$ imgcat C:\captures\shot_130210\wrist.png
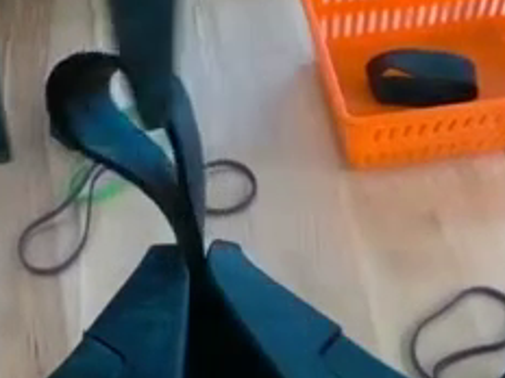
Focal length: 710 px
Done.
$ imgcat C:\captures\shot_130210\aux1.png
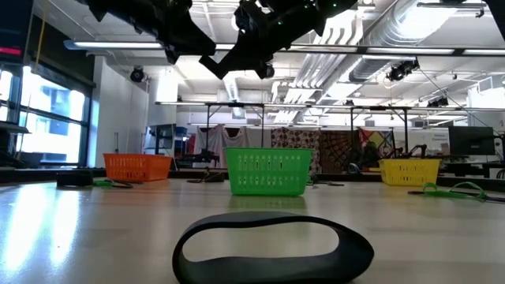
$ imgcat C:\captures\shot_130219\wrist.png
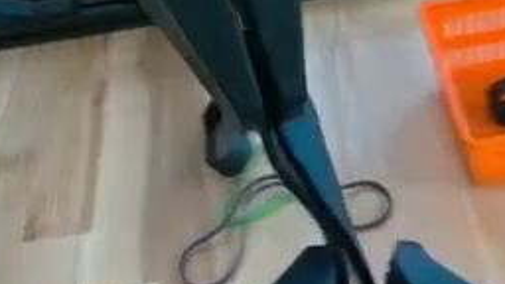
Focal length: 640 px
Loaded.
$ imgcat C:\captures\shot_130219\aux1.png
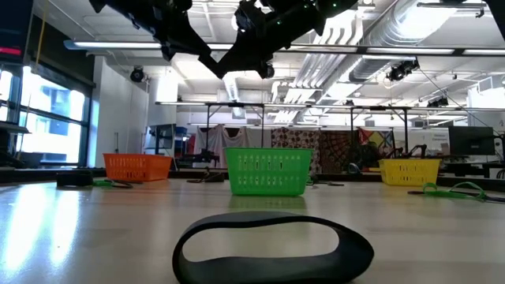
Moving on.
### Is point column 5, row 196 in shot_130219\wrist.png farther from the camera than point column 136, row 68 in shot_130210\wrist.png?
Yes.

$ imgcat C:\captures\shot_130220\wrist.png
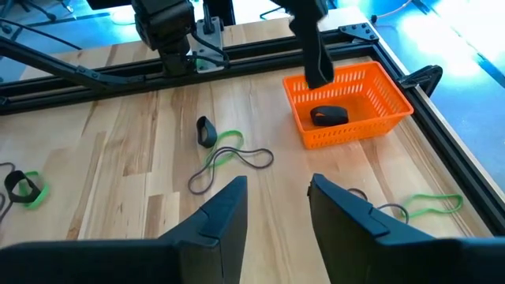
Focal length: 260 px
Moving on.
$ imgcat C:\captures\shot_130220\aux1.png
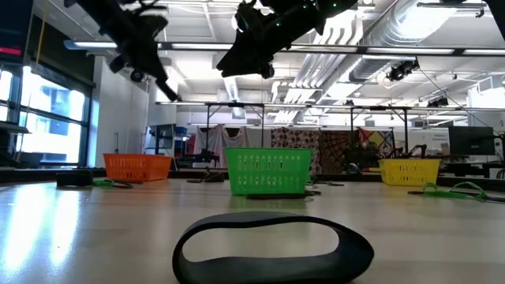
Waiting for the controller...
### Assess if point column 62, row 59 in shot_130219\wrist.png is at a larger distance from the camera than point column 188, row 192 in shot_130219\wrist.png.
Yes.

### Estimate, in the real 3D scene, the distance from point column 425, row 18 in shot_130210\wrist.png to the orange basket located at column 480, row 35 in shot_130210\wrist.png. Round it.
0.03 meters.

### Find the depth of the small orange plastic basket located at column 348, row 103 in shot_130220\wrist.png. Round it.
0.42 meters.

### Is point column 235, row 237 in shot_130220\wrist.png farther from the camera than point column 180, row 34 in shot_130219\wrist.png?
No.

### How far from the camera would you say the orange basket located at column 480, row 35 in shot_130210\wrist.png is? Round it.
0.43 meters.

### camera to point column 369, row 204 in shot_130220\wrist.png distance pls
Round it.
0.08 meters.

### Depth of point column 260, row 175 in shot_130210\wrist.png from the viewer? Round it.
0.38 meters.

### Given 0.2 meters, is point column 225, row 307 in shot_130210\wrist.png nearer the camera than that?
Yes.

